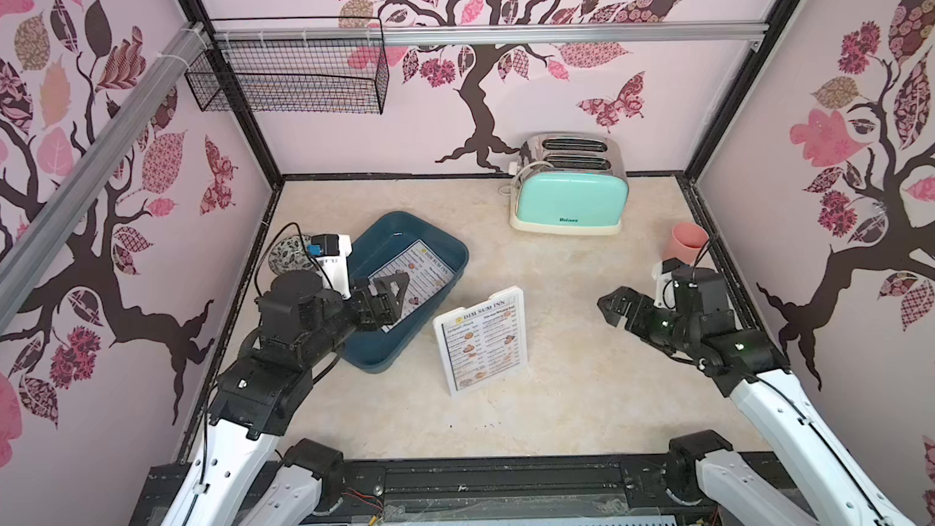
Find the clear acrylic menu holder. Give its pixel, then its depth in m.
(486, 342), 0.803 m
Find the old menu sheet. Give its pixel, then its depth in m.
(482, 343), 0.803 m
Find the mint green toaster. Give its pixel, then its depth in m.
(566, 182), 0.994 m
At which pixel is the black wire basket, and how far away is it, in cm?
(340, 64), 96.4 cm
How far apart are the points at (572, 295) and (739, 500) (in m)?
0.488
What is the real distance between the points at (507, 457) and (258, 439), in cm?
49.5
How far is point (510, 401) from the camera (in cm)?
83.8
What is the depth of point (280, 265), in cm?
102.3
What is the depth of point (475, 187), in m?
1.229
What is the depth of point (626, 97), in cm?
112.0
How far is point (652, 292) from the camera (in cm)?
71.1
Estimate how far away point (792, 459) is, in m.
0.469
